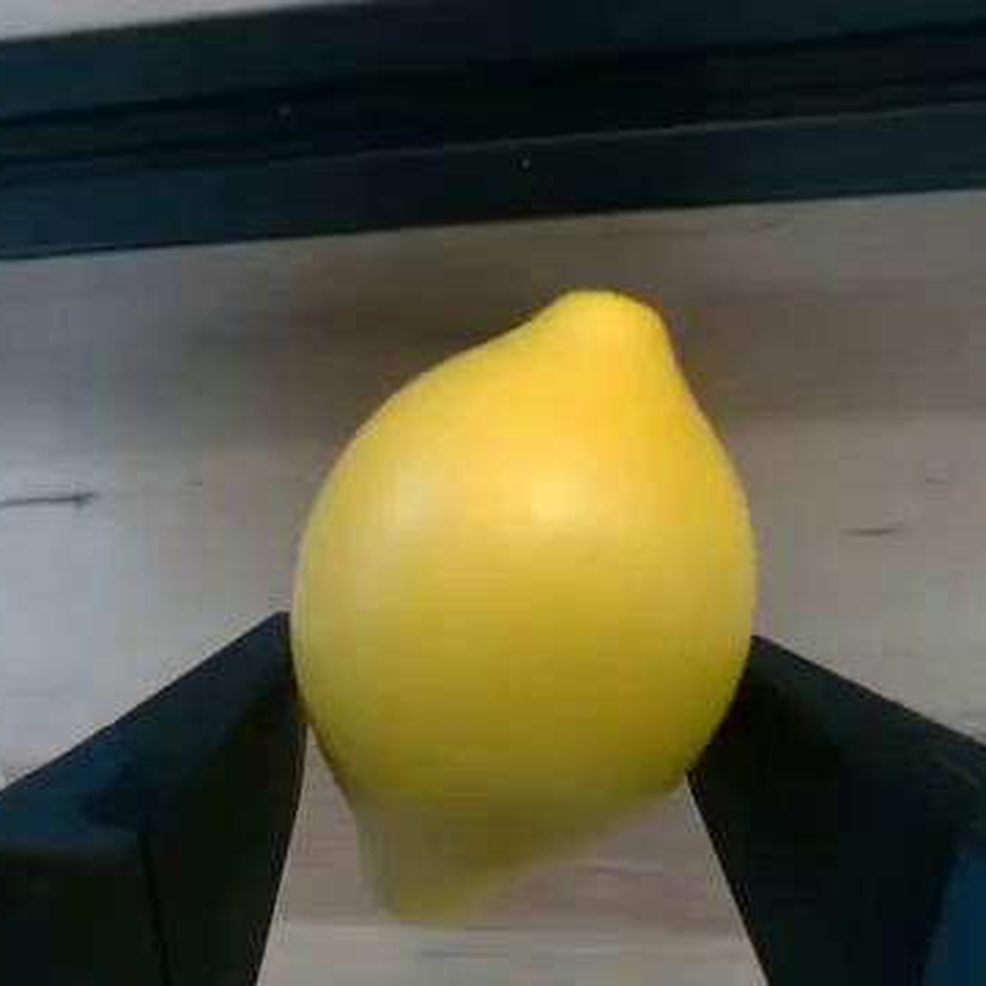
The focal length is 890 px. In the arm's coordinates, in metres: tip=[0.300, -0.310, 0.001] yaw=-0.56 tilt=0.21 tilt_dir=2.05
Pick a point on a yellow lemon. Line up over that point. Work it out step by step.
Yellow lemon: pixel (524, 606)
Spot straight below the gripper: (502, 644)
Gap right in the image ≈ 0.004 m
Gap up in the image ≈ 0.017 m
Image right, in the arm's axes = (cos(yaw), sin(yaw)) = (cos(-0.56), sin(-0.56)) = (0.847, -0.531)
Image up, in the arm's axes = (-sin(yaw), cos(yaw)) = (0.531, 0.847)
Move = gap right × image right + gap up × image up = 0.004 × (0.847, -0.531) + 0.017 × (0.531, 0.847) = (0.012, 0.012) m
New position = tip + move = (0.300, -0.310) + (0.012, 0.012) = (0.312, -0.298) m
Distance to move = √(0.012² + 0.012²) = 0.017 m
Lined up already (within 0.02 m)? 0.017 < 0.02, so yes
